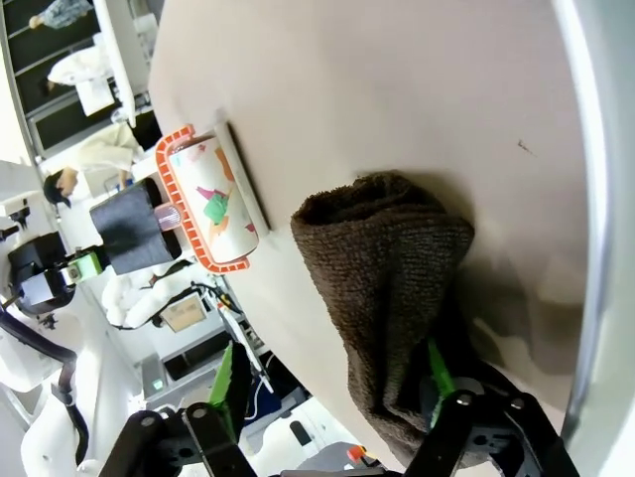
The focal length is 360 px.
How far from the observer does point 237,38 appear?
21.0cm

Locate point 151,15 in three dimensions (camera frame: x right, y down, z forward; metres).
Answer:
(-2.127, -2.944, 3.618)

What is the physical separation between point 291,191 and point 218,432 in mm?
192

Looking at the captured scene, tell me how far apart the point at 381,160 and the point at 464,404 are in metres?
0.102

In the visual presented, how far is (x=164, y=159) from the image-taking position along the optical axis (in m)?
0.291

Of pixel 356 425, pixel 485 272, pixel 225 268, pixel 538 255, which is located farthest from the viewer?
pixel 356 425

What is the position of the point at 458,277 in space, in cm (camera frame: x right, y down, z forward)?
(5.8, 1.3, 14.1)

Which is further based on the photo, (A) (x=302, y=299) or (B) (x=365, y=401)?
(A) (x=302, y=299)

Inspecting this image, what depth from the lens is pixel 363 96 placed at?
0.460 ft

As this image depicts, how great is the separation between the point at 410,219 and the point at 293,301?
293mm

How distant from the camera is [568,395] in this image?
10.7 cm

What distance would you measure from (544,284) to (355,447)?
893mm

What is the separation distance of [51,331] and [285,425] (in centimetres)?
49.2

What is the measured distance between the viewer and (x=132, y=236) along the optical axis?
322 millimetres

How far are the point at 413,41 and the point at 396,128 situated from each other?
0.037 meters

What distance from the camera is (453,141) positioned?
112 mm

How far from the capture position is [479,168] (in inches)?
4.24

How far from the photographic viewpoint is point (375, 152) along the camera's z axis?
15.2 cm

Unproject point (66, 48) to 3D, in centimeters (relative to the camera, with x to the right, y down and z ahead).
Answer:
(-414.4, -326.7, 429.3)

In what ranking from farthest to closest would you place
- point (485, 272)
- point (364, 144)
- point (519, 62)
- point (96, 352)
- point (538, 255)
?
point (96, 352)
point (364, 144)
point (485, 272)
point (538, 255)
point (519, 62)

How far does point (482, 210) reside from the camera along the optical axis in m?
0.114

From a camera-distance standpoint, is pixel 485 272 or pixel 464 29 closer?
pixel 464 29

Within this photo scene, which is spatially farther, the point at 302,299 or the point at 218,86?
the point at 302,299
